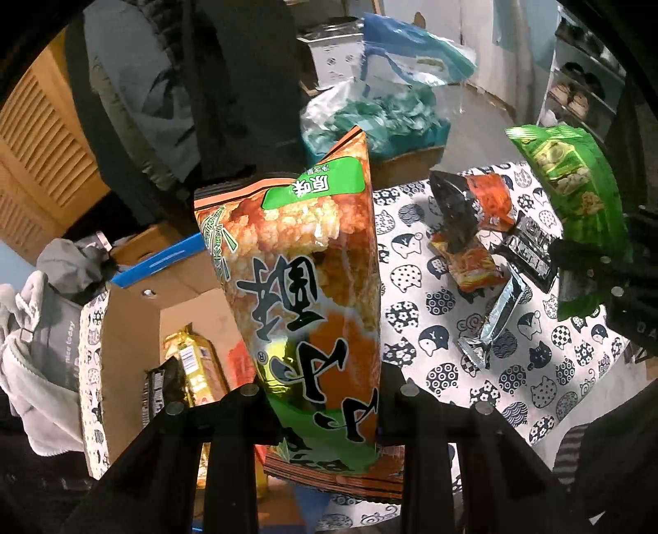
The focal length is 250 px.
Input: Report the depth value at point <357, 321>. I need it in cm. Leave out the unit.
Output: 6.6
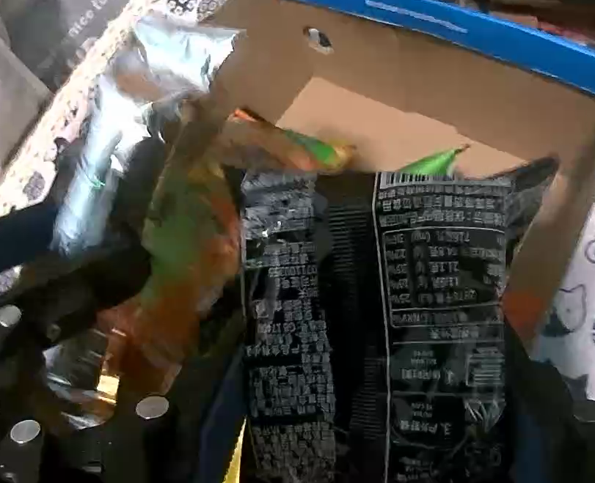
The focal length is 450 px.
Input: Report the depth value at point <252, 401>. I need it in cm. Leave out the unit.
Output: 9.8
